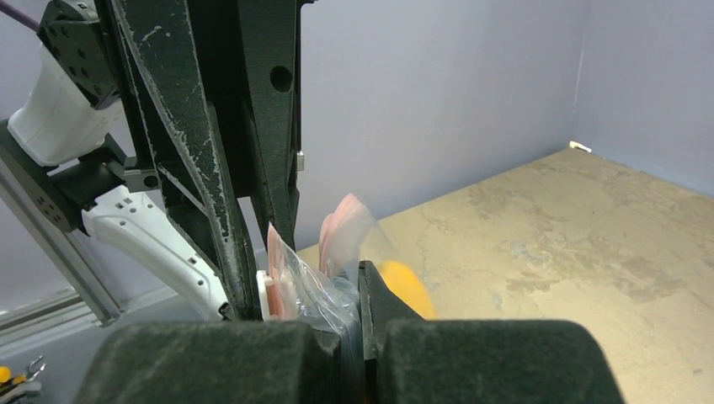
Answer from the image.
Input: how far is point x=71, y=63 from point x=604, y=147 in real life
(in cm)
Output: About 92.3 centimeters apart.
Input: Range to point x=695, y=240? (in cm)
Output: That's 54.0 centimeters.
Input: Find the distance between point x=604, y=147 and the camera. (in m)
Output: 0.804 meters from the camera.
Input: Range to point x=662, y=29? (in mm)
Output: 633 millimeters, roughly.
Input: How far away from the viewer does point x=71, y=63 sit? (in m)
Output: Close to 0.245 meters.
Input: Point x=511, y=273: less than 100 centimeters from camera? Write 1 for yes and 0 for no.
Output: 1
